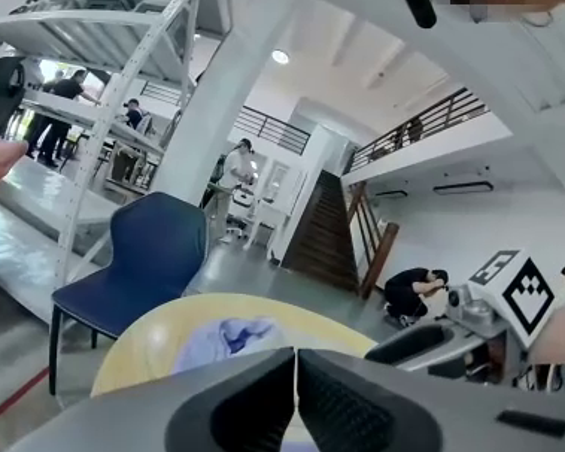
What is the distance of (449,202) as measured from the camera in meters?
3.608

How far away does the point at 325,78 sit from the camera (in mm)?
6607

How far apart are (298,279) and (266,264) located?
508mm

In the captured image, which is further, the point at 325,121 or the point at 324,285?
the point at 325,121

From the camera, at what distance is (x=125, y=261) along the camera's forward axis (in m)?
0.883

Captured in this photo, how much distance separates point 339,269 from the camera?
3.777 metres

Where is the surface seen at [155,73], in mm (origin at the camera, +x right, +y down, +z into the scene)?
(-790, -947, 1149)

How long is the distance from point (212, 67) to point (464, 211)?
4.172 meters

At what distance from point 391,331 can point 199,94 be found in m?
2.731

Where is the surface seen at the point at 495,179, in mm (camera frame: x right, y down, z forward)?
(3320, -766, 2647)

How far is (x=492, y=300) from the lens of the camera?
0.153m

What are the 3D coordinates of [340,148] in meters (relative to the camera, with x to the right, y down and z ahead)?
(1.904, -2.585, 7.074)

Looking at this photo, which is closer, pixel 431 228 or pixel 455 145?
pixel 455 145

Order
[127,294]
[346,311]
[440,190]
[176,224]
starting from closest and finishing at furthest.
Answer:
[127,294] → [176,224] → [346,311] → [440,190]

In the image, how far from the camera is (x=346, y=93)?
668.8 cm

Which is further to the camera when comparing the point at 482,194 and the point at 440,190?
the point at 440,190

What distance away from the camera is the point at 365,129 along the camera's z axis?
22.613ft

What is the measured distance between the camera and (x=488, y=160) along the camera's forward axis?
242.5 cm

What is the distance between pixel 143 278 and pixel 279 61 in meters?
7.333

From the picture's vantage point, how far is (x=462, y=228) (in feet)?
10.300

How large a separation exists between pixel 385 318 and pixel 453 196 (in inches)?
108.71

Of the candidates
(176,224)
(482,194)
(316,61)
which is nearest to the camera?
(176,224)

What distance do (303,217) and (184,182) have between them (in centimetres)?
227.4
